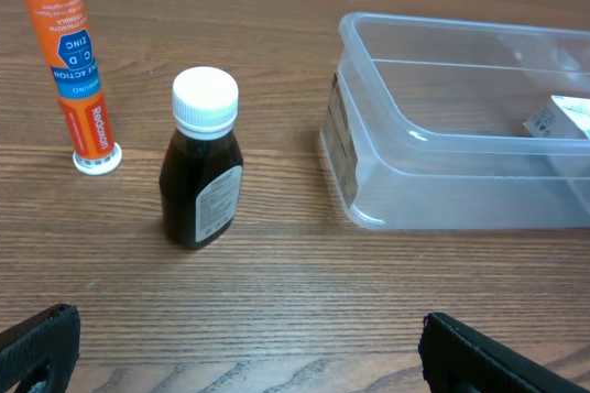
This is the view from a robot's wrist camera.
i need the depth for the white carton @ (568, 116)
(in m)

0.295 meters

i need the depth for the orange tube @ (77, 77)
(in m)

0.200 meters

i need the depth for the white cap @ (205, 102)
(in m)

0.152 meters

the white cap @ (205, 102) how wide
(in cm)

2.8 centimeters

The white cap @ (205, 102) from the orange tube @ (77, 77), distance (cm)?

9.6 centimeters

